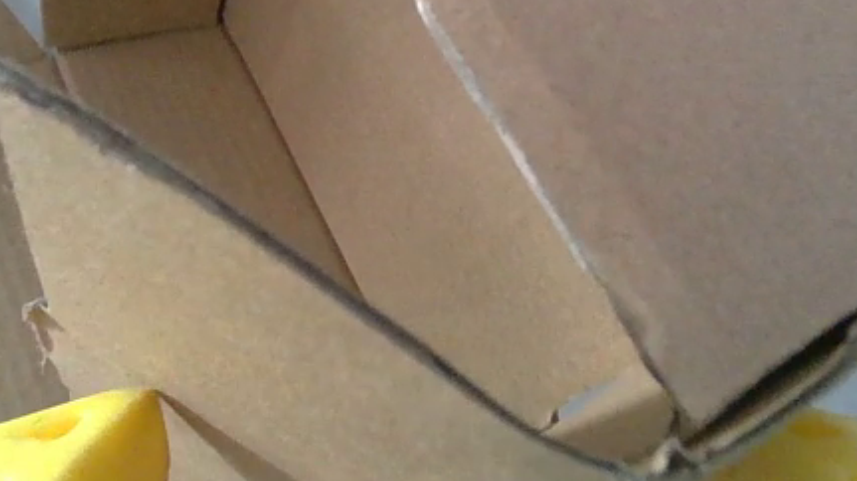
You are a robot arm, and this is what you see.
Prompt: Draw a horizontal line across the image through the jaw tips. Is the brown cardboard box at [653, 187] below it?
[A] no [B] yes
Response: [A] no

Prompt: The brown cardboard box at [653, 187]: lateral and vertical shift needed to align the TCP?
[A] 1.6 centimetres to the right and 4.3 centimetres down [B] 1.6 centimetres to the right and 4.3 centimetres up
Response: [B] 1.6 centimetres to the right and 4.3 centimetres up

